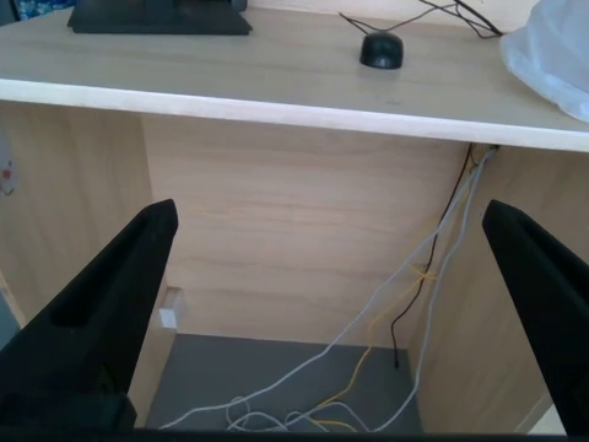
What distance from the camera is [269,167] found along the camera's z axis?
84.8 centimetres

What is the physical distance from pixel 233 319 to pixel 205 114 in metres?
0.93

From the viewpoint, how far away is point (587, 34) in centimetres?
35.0

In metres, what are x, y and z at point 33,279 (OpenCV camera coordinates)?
(-0.333, 0.075, 0.508)

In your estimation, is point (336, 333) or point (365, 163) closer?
point (365, 163)

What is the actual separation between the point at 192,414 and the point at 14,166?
2.663 feet

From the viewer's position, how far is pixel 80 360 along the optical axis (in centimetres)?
7.2

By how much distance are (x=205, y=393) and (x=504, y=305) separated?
787 mm

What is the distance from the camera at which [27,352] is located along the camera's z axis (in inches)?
2.84

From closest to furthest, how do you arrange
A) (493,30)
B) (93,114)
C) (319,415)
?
(93,114), (493,30), (319,415)

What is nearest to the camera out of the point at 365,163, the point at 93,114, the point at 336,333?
the point at 93,114

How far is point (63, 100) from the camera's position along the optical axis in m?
0.33

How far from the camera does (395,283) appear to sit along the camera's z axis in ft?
3.33

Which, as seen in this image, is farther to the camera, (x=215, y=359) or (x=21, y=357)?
(x=215, y=359)

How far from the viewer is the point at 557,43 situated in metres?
0.38

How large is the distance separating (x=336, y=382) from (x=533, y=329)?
42.32 inches

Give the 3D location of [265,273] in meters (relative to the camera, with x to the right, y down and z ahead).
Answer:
(-0.079, 0.139, 1.045)

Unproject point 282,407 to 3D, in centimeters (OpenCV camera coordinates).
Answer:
(-3.4, 49.2, 104.1)

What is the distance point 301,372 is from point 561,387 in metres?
1.09

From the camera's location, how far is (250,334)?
1.21m

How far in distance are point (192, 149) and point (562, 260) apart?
78.6cm

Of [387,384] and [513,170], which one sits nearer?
[513,170]

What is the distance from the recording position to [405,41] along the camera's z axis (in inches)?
21.59
